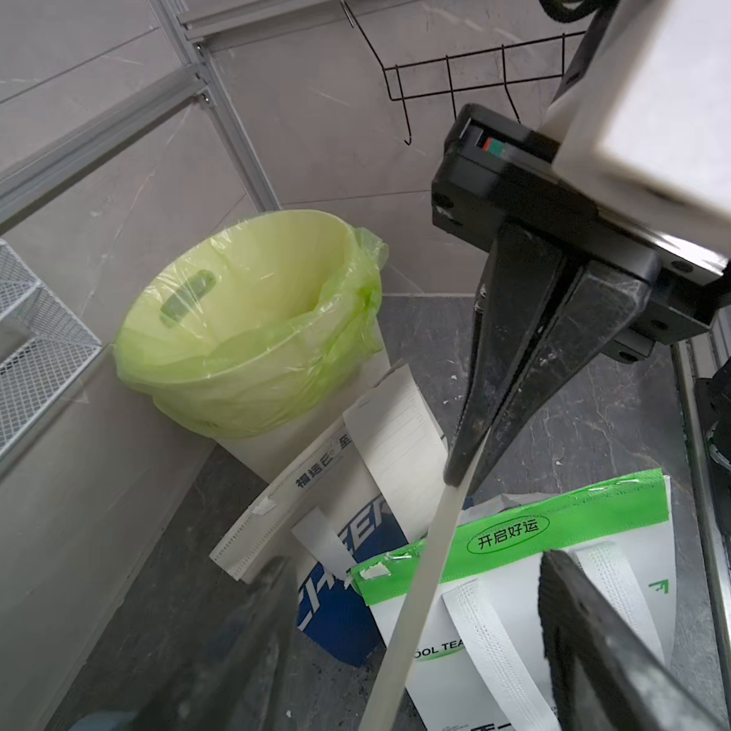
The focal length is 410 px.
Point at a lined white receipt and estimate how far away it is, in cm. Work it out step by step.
Position in the image: (390, 422)
Edges: (371, 473), (439, 436)
Apparent size = sqrt((439 - 371)^2 + (473 - 436)^2) = 77 px
Real size: about 6.9 cm
Depth = focal length * real size / apparent size = 410 * 6.9 / 77 = 36.7 cm
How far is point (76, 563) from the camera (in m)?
0.53
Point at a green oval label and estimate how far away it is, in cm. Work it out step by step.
Position in the image: (520, 529)
Edges: (466, 547), (548, 520)
Apparent size = sqrt((548 - 466)^2 + (547 - 520)^2) = 86 px
Real size: about 5.2 cm
Depth = focal length * real size / apparent size = 410 * 5.2 / 86 = 24.8 cm
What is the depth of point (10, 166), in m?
0.45
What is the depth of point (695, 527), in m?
0.46
